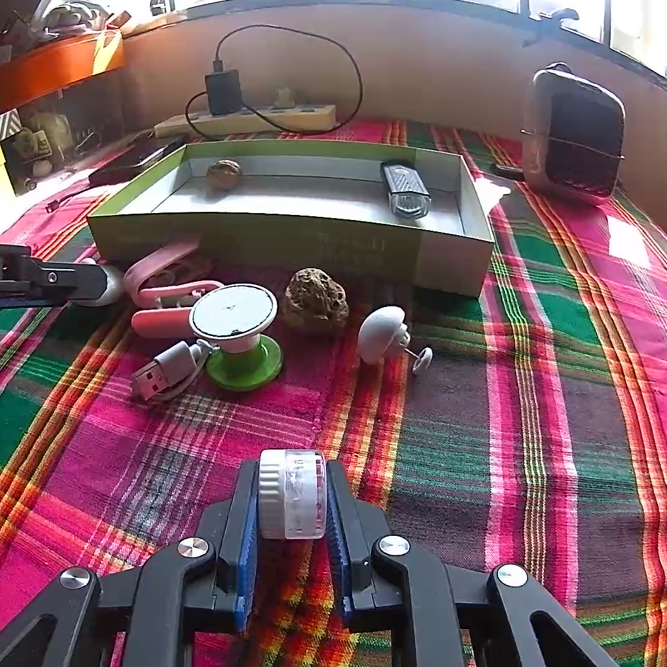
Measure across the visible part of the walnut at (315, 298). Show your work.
Physical span ≈ 2.8 cm
Edges: (315, 268), (315, 333)
Apparent span = 333 − 268 = 65 px
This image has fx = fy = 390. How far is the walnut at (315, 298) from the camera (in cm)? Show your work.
Depth = focal length × physical span / apparent span = 390 × 2.8 / 65 = 16.8 cm
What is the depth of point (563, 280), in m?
0.197
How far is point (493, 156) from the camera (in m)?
0.378
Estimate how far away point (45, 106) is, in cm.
40.1
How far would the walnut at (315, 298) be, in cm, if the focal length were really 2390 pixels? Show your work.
Depth = focal length × physical span / apparent span = 2390 × 2.8 / 65 = 103.0 cm
